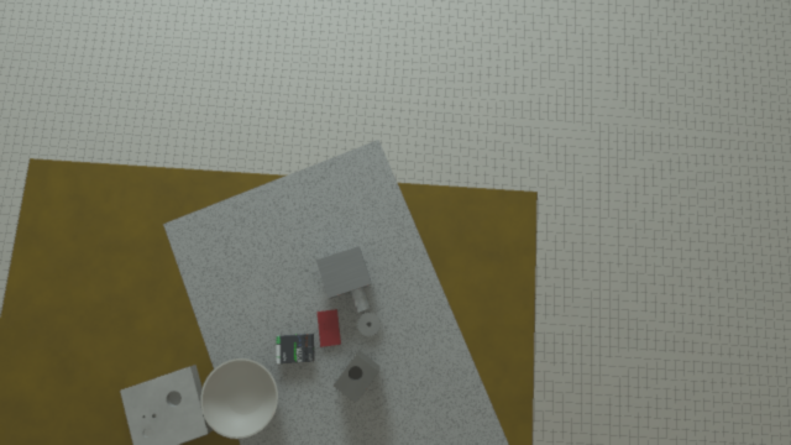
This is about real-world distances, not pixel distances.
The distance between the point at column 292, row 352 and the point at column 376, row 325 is 15 centimetres.
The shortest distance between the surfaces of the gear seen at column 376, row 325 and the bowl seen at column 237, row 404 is 16 centimetres.
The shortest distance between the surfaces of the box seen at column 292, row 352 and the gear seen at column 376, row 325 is 8 centimetres.
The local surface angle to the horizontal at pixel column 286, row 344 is 0 deg.
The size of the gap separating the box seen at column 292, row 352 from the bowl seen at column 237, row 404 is 2 centimetres.
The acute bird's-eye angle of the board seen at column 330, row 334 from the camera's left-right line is 83 deg.
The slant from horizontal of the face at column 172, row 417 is 0 deg.
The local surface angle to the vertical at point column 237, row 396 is 90 deg.
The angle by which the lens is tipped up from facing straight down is 9 deg.
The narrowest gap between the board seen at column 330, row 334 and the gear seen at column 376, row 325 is 3 centimetres.
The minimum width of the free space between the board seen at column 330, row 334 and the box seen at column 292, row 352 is 1 centimetre.
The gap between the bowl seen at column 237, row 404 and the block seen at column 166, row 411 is 1 centimetre.
